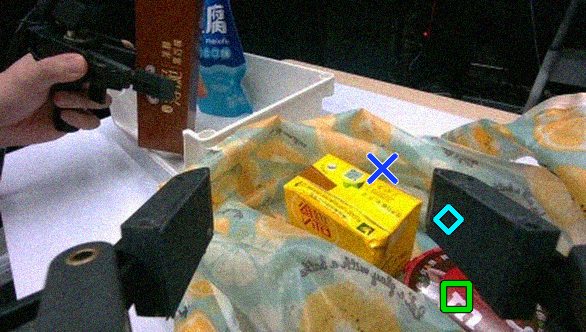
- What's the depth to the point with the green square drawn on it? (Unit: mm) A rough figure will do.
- 137 millimetres
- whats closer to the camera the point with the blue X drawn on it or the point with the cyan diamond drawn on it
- the point with the cyan diamond drawn on it
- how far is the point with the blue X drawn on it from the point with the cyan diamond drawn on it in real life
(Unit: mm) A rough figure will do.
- 160 millimetres
